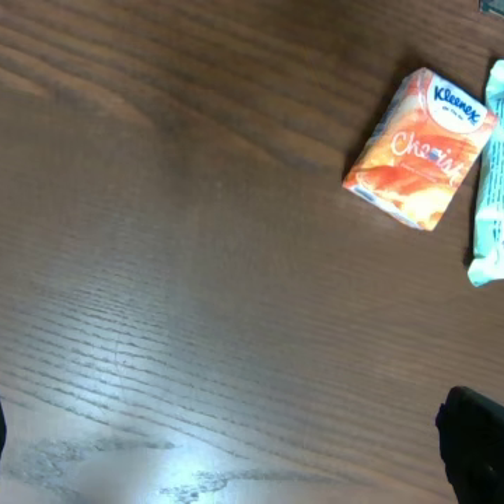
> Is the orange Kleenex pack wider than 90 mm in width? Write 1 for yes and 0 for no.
0
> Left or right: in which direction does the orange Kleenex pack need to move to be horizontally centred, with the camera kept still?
left
